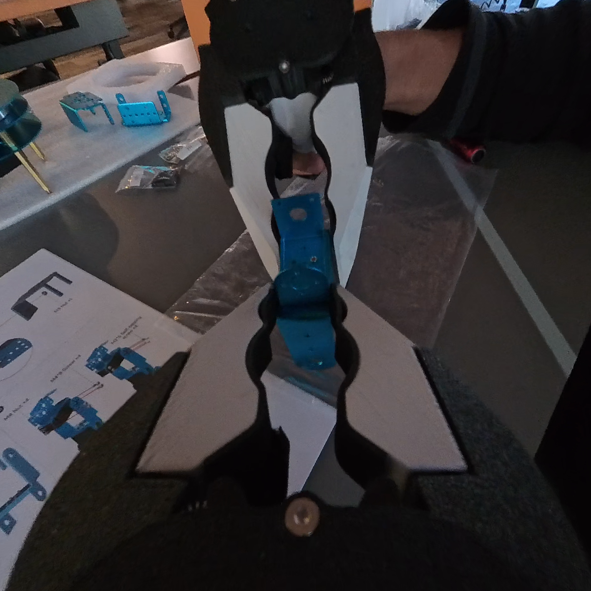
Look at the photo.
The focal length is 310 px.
Prompt: Guess how far the blue metal bracket assembly at (303, 287) is from the lens. (in mm) Roughly is fine.
Response: Somewhere near 131 mm.

Prompt: Quick one: the illustrated instruction sheet at (18, 387) or the pale board at (70, 163), which is farther out from the camera?
Response: The pale board is further.

Prompt: Is pixel (372, 314) or is the dark tabletop at (145, 235) the farther one from the camera?
Response: The farther one is the dark tabletop at (145, 235).

Prompt: Please compare pixel (321, 462) and pixel (478, 354) and say which is nearer to the camera.
Response: Pixel (321, 462) is nearer.

Prompt: What depth does the camera see pixel (536, 271) at, in mm? Roughly is fine.
Response: 230 mm or so.

Prompt: How big is the depth gap between pixel (68, 61) and pixel (4, 525), in mm? Roughly is fine.
Response: 2350 mm, approximately.

Prompt: Report the point-to-point distance between the illustrated instruction sheet at (18, 387) and the blue metal bracket assembly at (303, 287). (in mm) Roughly is fine.
Response: Approximately 199 mm.

Prompt: At what distance from the camera does pixel (150, 312) appear, in mm? Roughly is fine.
Response: About 230 mm from the camera.

